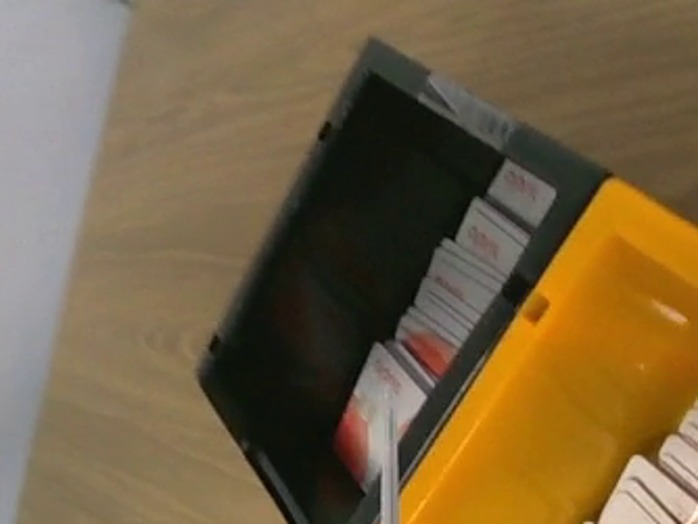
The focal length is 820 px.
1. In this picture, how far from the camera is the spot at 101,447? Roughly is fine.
55 cm.
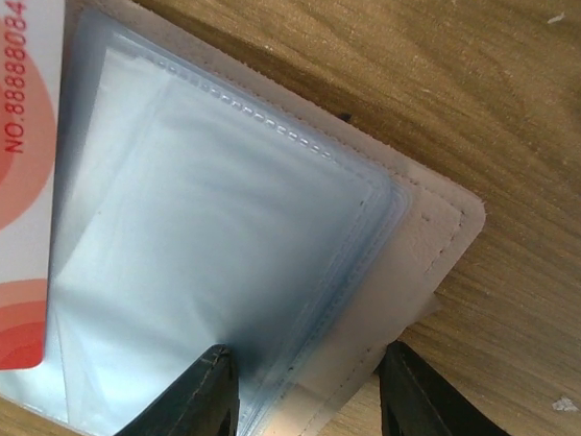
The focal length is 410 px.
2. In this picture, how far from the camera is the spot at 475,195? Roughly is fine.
8 cm.
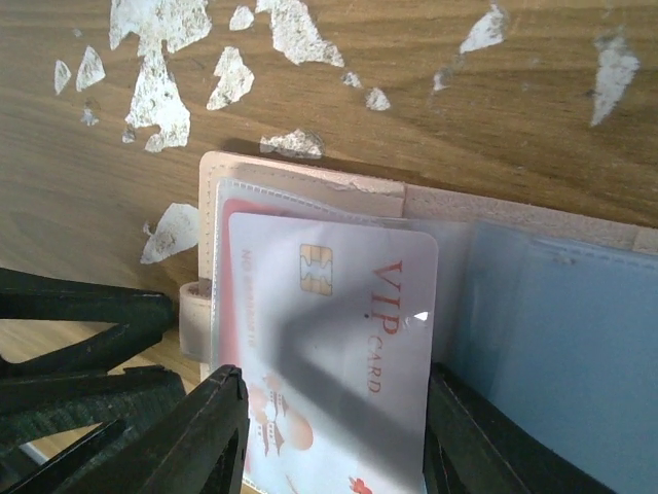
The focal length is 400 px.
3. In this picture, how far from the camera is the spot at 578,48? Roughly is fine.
7 cm.
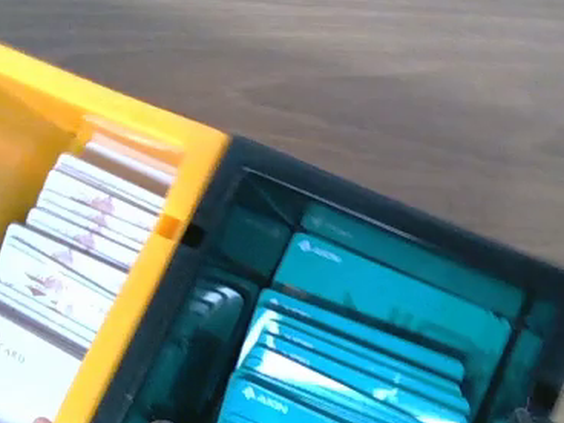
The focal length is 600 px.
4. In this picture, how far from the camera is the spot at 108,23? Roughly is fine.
32 cm.
